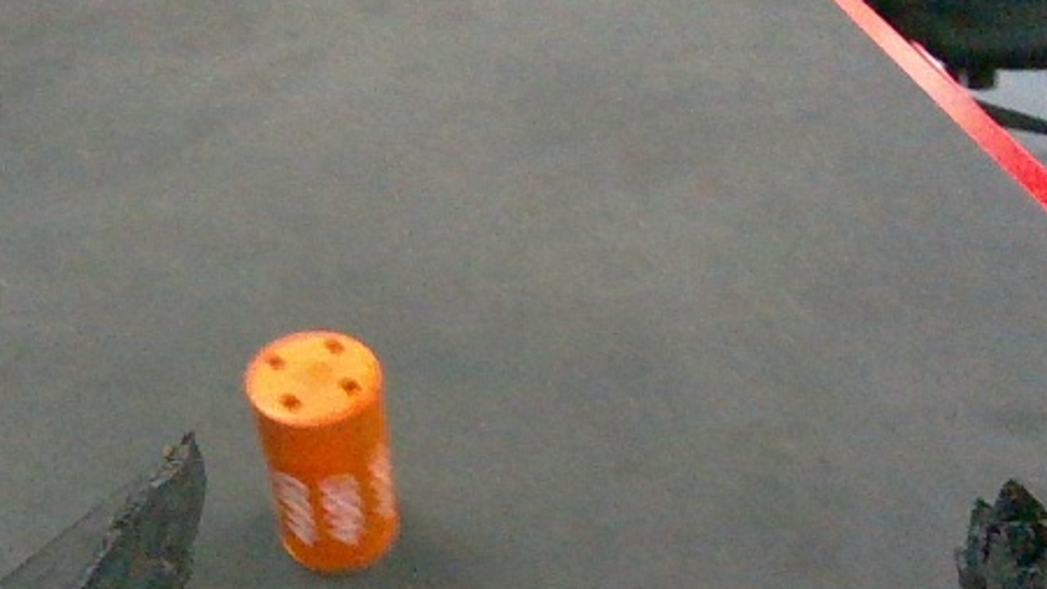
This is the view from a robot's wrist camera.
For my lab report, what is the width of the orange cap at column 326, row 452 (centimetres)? I'd say 4.2 cm.
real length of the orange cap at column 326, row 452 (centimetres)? Somewhere around 9.0 cm.
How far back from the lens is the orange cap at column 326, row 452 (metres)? It's about 0.310 m away.
